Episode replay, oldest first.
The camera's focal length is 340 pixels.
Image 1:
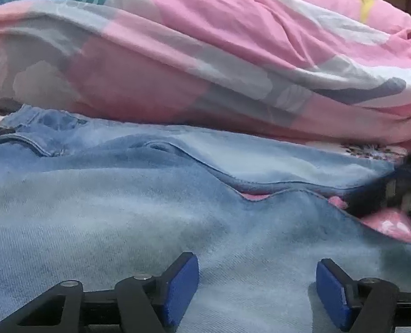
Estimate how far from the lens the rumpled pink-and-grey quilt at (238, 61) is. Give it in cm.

45.4 centimeters

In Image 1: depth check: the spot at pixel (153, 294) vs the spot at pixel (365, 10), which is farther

the spot at pixel (365, 10)

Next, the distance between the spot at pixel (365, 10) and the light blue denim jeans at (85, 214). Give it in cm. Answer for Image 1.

73.7 centimeters

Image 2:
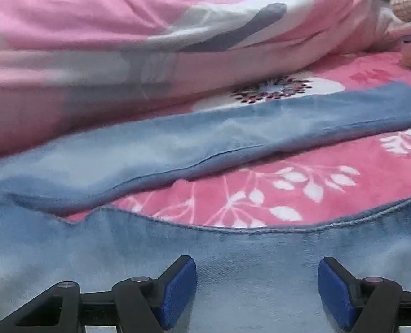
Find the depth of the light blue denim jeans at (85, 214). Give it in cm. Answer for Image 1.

16.6 centimeters

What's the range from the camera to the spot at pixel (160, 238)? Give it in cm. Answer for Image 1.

15.9 centimeters

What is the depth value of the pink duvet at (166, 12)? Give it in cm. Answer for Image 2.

42.7 centimeters

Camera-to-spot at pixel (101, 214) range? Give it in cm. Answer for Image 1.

16.7 centimeters

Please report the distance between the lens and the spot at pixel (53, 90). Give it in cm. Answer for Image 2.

42.0 centimeters

